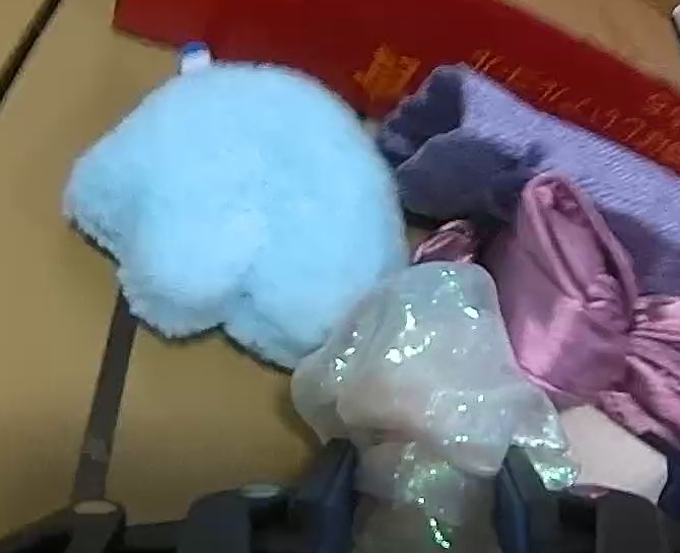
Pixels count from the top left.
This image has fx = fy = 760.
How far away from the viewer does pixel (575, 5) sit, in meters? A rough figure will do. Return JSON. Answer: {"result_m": 0.39}
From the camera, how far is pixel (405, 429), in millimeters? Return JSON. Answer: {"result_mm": 132}
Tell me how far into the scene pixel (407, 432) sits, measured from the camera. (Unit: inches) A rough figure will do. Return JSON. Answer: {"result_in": 5}
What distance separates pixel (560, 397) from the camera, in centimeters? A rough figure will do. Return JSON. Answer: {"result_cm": 17}
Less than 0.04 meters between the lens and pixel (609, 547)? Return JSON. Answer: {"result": false}
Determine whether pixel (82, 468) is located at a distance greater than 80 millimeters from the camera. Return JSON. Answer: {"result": true}
